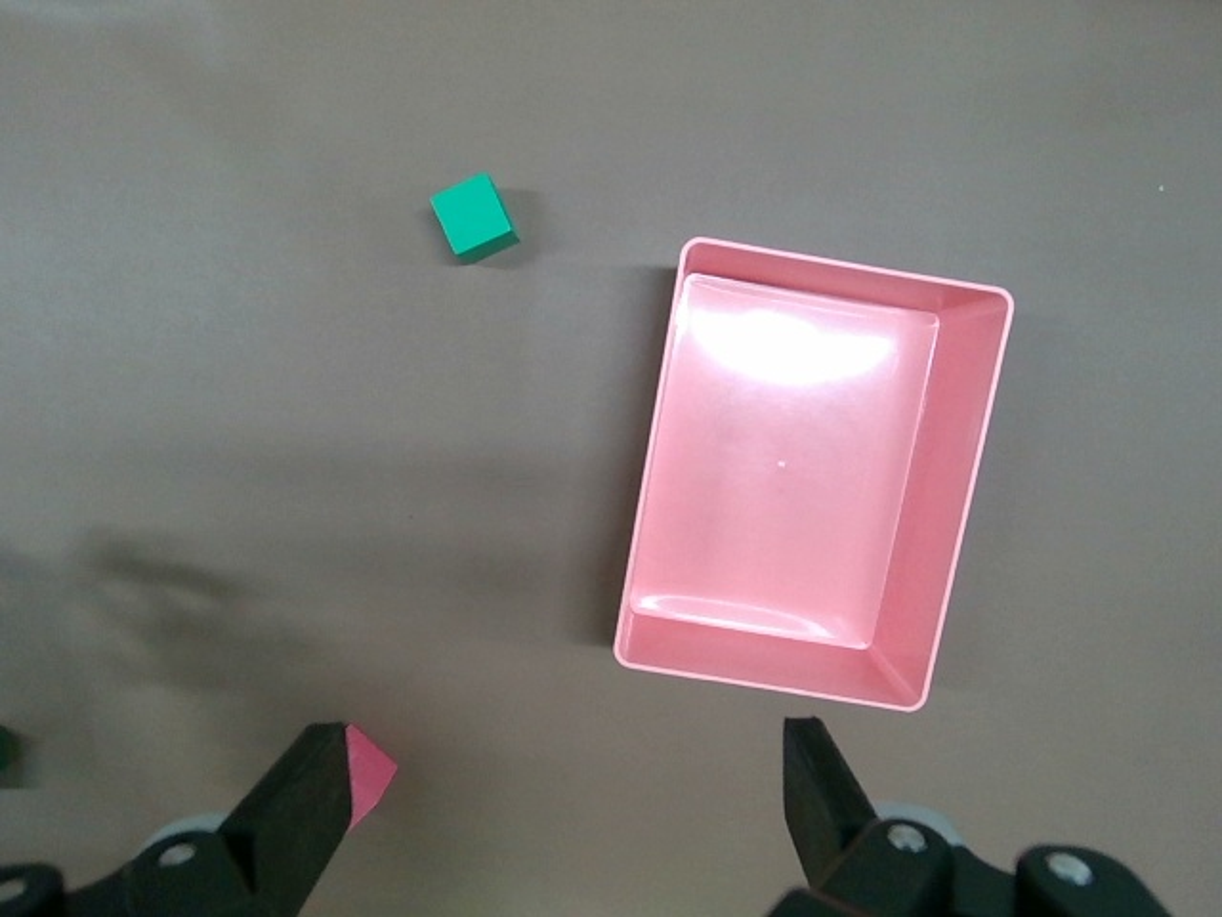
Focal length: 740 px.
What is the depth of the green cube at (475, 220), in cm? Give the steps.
True size: about 5.6 cm
Edge pixels: (457, 183), (490, 252)
Size in the image = sqrt((490 - 457)^2 + (252 - 183)^2) = 76 px
Depth = focal length * true size / size in the image = 740 * 5.6 / 76 = 54.5 cm
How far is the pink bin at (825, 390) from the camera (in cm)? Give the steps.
True size: about 25.4 cm
Edge pixels: (650, 449), (968, 504)
Size in the image = sqrt((968 - 650)^2 + (504 - 449)^2) = 323 px
Depth = focal length * true size / size in the image = 740 * 25.4 / 323 = 58.2 cm
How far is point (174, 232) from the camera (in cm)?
62.5
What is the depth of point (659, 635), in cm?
62.9
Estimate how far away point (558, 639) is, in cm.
66.6
